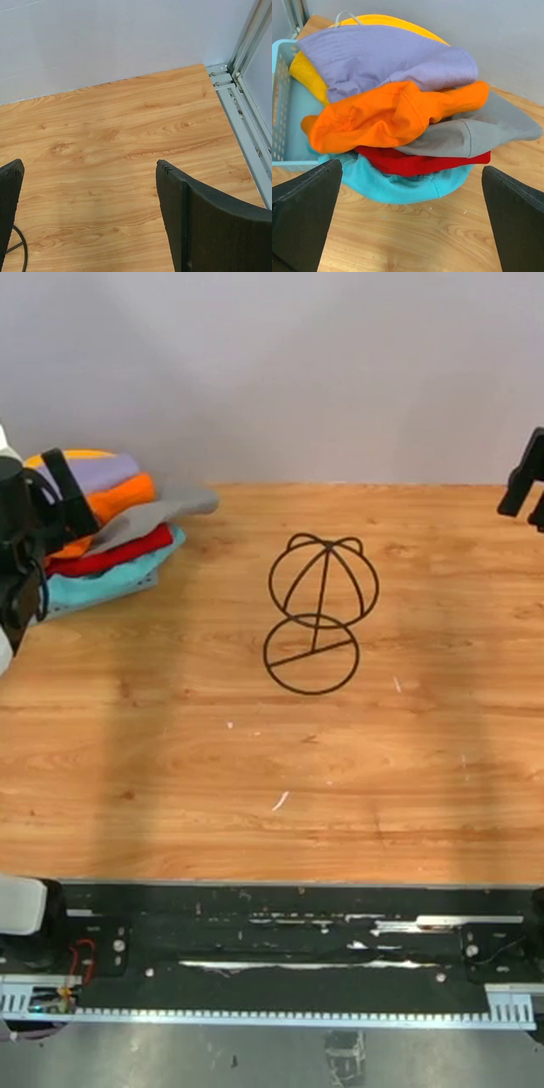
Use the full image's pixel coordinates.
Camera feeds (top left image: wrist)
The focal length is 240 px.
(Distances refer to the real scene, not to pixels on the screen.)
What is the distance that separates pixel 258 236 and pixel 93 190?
438mm

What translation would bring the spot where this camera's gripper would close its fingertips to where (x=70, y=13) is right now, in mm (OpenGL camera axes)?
(-86, 230, -260)

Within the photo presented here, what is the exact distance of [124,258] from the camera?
42.0cm

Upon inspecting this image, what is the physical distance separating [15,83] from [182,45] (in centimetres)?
37.9

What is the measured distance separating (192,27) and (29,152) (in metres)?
0.428

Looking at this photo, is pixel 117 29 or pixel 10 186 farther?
pixel 117 29

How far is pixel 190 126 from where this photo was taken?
529mm

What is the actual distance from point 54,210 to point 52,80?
0.286 metres

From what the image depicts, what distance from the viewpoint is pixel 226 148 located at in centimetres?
50.6

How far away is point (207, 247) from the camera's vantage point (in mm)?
84

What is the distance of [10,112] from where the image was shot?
0.562 metres

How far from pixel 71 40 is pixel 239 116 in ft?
1.257

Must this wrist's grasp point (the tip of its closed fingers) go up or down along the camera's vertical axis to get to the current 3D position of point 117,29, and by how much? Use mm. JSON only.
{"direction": "up", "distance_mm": 220}

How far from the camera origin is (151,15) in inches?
17.79

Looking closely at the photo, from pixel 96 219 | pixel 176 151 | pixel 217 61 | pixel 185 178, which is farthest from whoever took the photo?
pixel 217 61

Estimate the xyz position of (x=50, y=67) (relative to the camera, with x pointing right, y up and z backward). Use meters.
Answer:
(-0.183, 0.148, -0.501)

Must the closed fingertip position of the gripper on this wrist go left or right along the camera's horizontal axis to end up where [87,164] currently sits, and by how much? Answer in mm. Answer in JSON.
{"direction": "left", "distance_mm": 73}

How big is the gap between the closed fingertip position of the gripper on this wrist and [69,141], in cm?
39.5

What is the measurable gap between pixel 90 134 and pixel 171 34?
26.5 centimetres

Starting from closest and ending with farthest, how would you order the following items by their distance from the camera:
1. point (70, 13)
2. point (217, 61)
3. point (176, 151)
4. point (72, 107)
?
point (70, 13) → point (176, 151) → point (72, 107) → point (217, 61)

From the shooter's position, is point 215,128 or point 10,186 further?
point 215,128

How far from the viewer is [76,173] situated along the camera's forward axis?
0.490m

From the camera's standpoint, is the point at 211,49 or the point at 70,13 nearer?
the point at 70,13

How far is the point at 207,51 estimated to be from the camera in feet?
1.876

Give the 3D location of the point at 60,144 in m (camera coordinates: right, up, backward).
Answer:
(-0.166, -0.019, -0.520)

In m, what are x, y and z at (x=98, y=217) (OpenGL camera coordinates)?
(-0.070, -0.152, -0.451)

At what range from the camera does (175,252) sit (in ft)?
0.383
